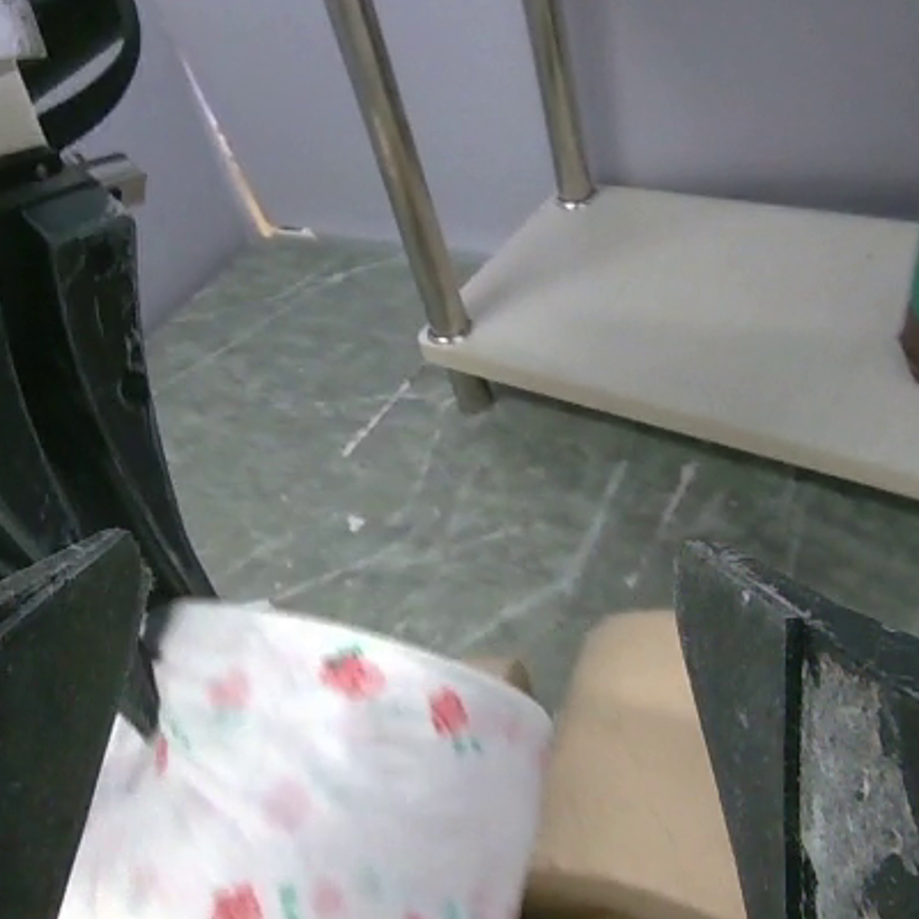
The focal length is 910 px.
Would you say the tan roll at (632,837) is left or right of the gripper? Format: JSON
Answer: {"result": "right"}
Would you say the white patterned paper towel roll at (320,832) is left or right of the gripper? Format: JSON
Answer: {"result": "left"}
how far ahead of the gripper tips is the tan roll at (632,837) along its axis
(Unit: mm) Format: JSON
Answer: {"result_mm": 6}
